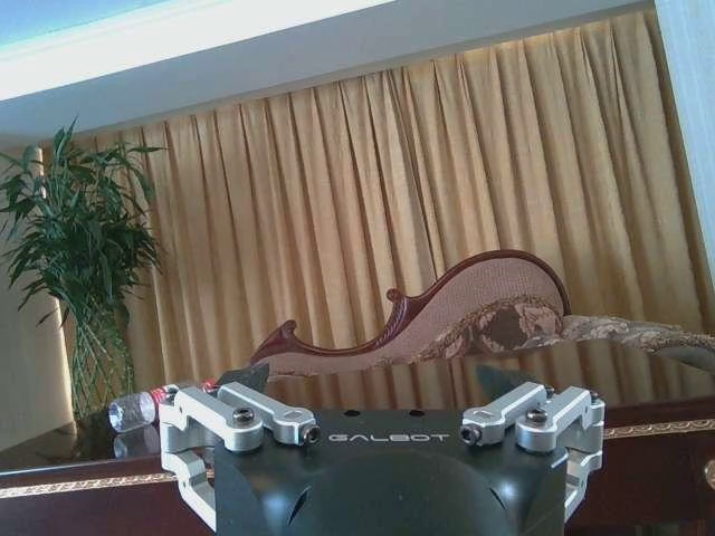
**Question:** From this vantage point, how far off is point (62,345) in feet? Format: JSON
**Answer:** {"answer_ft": 9.9}

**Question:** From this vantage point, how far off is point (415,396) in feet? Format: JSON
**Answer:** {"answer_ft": 2.4}

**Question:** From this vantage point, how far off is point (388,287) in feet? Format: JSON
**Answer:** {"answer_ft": 8.8}

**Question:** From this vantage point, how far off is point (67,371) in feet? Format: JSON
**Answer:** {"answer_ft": 9.9}

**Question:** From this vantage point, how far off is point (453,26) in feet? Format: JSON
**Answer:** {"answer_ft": 7.5}

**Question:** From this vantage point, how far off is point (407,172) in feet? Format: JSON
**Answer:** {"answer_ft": 8.9}

